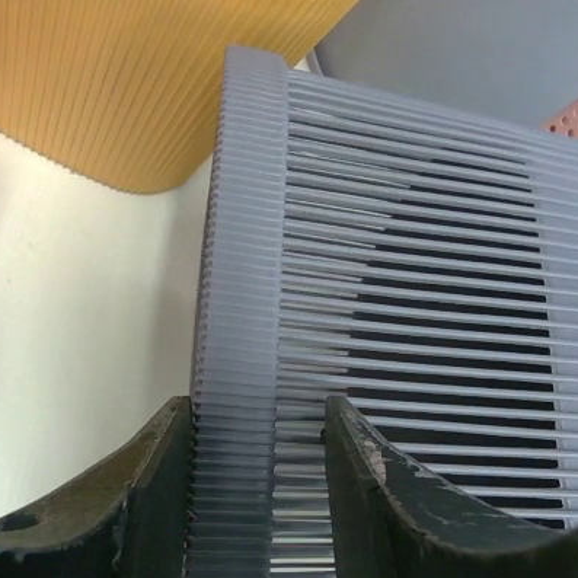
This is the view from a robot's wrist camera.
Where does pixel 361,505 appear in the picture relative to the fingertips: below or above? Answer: Below.
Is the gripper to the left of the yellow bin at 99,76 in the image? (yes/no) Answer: no
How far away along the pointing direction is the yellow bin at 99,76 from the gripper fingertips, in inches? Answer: 7.8 in.
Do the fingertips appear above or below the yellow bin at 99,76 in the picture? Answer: Below.
